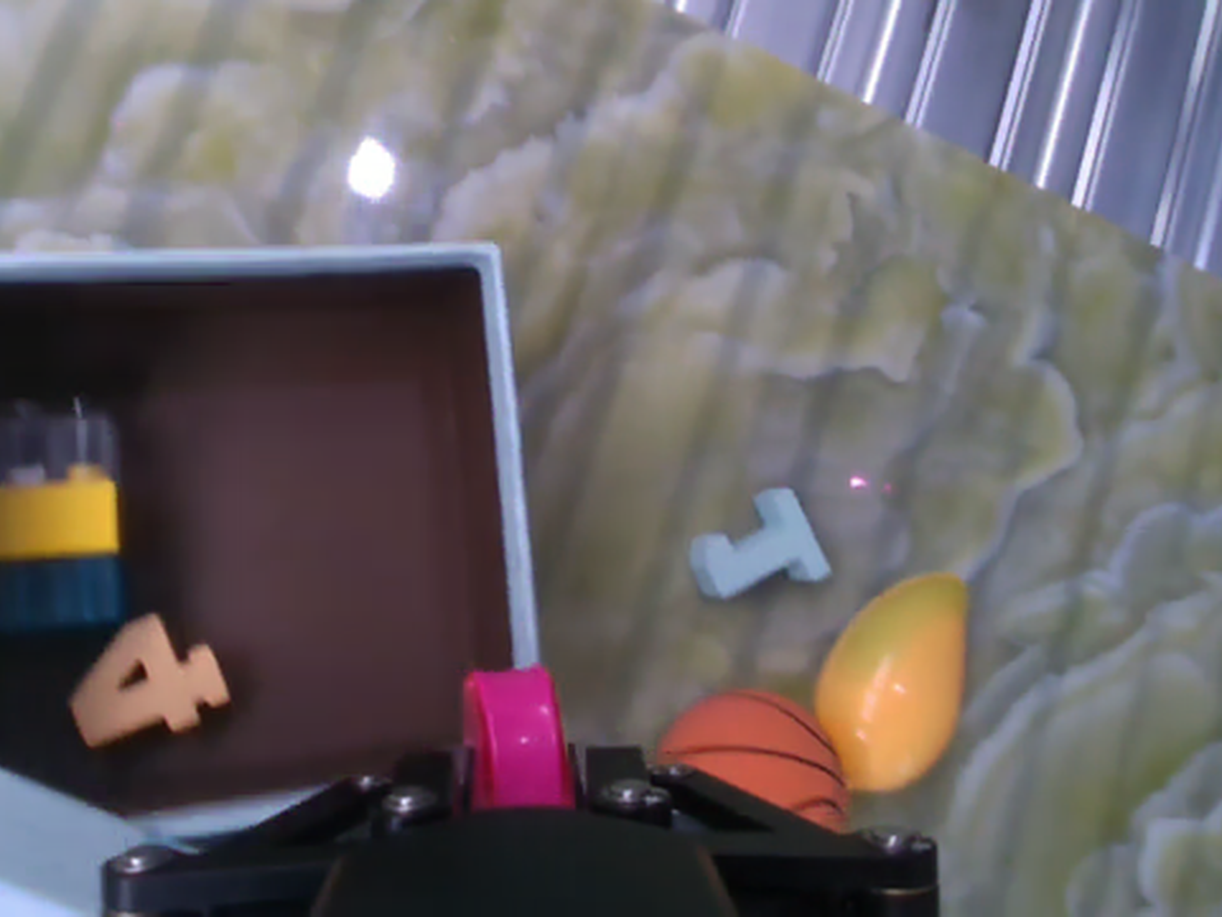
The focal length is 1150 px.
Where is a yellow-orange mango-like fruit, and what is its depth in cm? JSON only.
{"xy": [894, 671], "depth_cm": 38.0}
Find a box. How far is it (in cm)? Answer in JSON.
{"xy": [294, 370], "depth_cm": 36.5}
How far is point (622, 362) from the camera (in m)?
0.40
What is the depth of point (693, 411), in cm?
40.2
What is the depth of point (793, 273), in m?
0.42
